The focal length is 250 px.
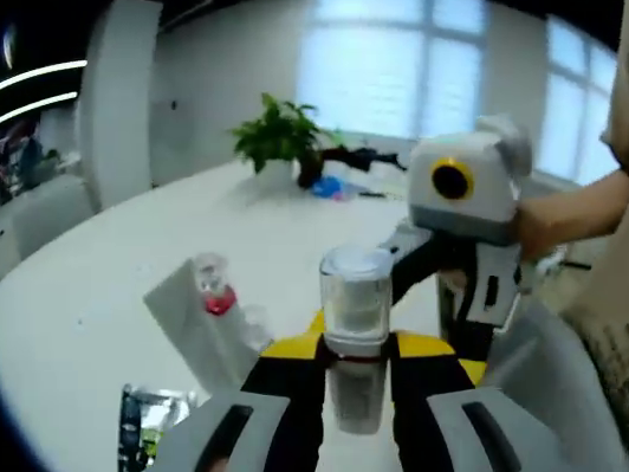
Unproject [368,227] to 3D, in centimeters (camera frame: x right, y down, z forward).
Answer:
(15.3, -2.3, 70.3)

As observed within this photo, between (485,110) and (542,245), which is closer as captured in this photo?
(542,245)

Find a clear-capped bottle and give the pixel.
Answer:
(356, 325)

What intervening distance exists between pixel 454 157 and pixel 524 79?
2500mm

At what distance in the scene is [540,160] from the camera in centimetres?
154.0

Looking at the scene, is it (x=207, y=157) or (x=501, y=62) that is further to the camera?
(x=207, y=157)

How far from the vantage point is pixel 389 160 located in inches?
52.97

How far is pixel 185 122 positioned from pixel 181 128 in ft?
0.316

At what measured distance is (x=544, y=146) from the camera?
1470 mm

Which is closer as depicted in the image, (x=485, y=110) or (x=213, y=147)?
(x=485, y=110)

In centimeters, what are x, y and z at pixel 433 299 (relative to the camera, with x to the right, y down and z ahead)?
(21.8, 12.2, 42.1)

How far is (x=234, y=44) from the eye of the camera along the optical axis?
2035mm

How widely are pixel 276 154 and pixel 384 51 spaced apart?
1.718 m

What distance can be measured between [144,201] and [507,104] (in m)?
2.656

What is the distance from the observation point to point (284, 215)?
0.763 meters

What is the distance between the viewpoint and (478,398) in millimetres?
49

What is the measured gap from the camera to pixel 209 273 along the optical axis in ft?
0.736

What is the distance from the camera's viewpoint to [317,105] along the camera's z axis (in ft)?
6.879
